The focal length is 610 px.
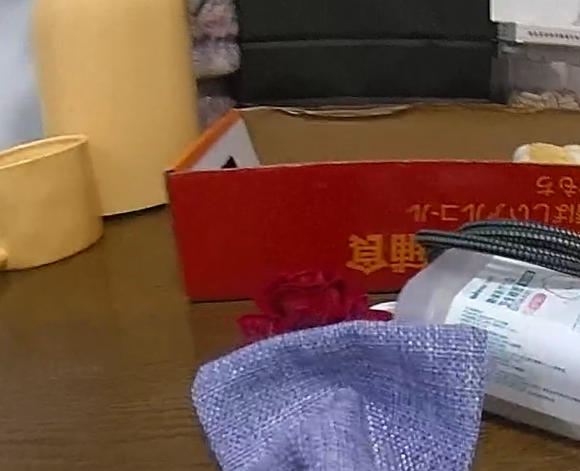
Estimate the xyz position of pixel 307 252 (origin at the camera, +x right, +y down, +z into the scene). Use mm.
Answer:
(9, 9, 304)

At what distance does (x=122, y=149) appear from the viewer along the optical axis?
478 mm

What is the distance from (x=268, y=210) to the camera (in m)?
0.296

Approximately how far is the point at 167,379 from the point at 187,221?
0.277 ft

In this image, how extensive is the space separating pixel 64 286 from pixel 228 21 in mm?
363

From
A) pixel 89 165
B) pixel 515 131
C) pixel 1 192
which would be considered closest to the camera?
pixel 1 192

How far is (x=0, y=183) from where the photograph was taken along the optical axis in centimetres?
38.4

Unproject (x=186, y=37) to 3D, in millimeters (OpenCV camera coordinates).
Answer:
(-91, -174, 504)

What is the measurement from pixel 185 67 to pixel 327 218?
0.905 ft

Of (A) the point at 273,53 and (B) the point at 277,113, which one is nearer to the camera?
(B) the point at 277,113

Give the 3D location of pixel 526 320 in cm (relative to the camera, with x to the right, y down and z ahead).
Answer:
(7.8, 2.6, 18.9)

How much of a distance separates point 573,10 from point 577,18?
1.2 centimetres

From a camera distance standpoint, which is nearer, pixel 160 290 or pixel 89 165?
pixel 160 290

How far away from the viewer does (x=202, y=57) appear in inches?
24.05

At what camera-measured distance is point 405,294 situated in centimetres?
21.1

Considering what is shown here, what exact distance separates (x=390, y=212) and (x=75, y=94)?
29.9 cm

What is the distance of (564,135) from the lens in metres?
0.490

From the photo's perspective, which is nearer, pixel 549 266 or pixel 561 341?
pixel 561 341

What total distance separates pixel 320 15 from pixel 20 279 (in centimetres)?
39.1

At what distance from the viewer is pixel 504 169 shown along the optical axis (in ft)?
0.918

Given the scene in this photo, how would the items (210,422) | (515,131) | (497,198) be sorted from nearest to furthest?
(210,422) < (497,198) < (515,131)

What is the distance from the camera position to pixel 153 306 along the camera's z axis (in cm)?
32.4

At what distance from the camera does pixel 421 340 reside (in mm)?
162
